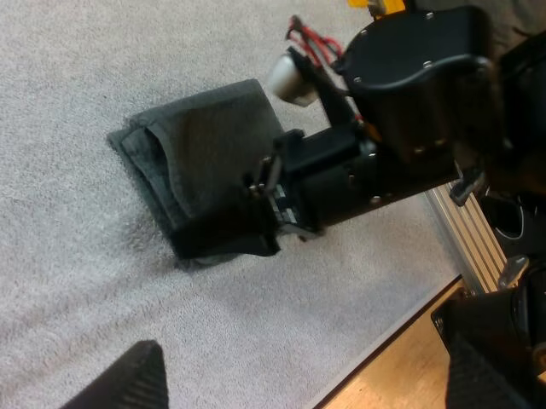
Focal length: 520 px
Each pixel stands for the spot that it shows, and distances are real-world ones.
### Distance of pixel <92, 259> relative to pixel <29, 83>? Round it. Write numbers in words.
five inches

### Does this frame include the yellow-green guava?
nope

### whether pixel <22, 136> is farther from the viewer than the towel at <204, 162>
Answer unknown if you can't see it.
nope

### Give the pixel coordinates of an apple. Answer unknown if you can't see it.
unknown

